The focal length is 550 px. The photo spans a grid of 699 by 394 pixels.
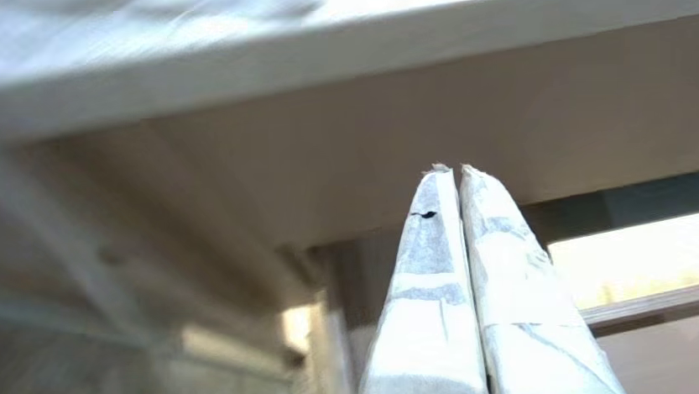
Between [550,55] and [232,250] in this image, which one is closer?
[550,55]

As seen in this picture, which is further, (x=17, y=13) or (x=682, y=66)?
(x=682, y=66)

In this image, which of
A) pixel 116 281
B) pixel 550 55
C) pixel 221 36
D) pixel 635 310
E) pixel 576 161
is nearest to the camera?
pixel 221 36

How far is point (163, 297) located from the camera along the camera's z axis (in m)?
0.45

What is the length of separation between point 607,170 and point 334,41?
1.267ft

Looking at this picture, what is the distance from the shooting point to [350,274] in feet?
2.49

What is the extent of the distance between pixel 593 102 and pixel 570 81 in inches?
1.70

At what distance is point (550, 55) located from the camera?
306 millimetres

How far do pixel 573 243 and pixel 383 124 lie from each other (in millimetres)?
540

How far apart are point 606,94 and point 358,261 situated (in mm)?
464

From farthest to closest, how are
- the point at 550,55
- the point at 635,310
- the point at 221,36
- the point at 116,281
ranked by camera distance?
the point at 635,310
the point at 116,281
the point at 550,55
the point at 221,36

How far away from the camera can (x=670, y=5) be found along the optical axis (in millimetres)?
241

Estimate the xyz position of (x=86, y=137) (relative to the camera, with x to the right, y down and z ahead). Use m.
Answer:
(-0.148, -0.033, 0.326)

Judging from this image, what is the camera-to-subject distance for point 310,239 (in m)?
0.56

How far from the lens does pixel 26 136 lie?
26.3 centimetres

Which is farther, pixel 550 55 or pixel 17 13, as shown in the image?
pixel 550 55

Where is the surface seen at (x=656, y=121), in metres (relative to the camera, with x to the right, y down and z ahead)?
(0.249, -0.062, 0.419)

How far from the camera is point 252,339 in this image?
2.229 ft

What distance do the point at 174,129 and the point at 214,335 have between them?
322mm

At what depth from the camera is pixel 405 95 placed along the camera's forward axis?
1.073 ft

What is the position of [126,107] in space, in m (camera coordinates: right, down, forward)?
(-0.098, -0.040, 0.255)

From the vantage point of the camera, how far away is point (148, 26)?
23.0cm

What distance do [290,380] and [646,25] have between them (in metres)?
0.73
